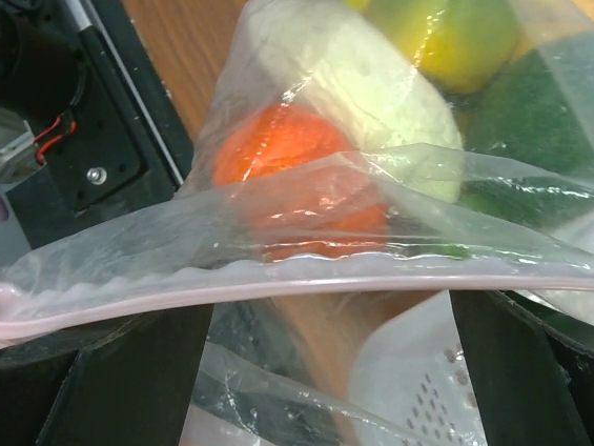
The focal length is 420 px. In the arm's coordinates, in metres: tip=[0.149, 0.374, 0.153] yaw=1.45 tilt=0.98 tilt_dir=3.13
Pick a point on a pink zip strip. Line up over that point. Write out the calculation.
Pink zip strip: at (305, 282)
Spot straight below the gripper: (330, 275)
Offset right in the image ≈ 0.003 m
Offset up in the image ≈ 0.000 m
Image right, in the arm's axes = (cos(yaw), sin(yaw)) = (cos(1.45), sin(1.45)) = (0.121, 0.993)
Image up, in the arm's axes = (-sin(yaw), cos(yaw)) = (-0.993, 0.121)
Move = offset right × image right + offset up × image up = 0.003 × (0.121, 0.993) + 0.000 × (-0.993, 0.121) = (0.000, 0.003) m
Target = tip + move = (0.149, 0.374) + (0.000, 0.003) = (0.149, 0.377) m
Length of the move = √(0.000² + 0.003²) = 0.003 m
Lined up before the move (within 0.02 m)? 0.003 < 0.02, so yes
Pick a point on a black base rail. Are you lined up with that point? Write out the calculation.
Black base rail: at (105, 135)
Spot straight below the gripper: (330, 275)
Offset right in the image ≈ -0.198 m
Offset up in the image ≈ 0.103 m
Image right, in the arm's axes = (cos(yaw), sin(yaw)) = (cos(1.45), sin(1.45)) = (0.121, 0.993)
Image up, in the arm's axes = (-sin(yaw), cos(yaw)) = (-0.993, 0.121)
Move = offset right × image right + offset up × image up = -0.198 × (0.121, 0.993) + 0.103 × (-0.993, 0.121) = (-0.126, -0.184) m
Target = tip + move = (0.149, 0.374) + (-0.126, -0.184) = (0.023, 0.190) m
Length of the move = √((-0.126)² + (-0.184)²) = 0.223 m
Lined up (within 0.02 m)? 0.223 ≥ 0.02, so no
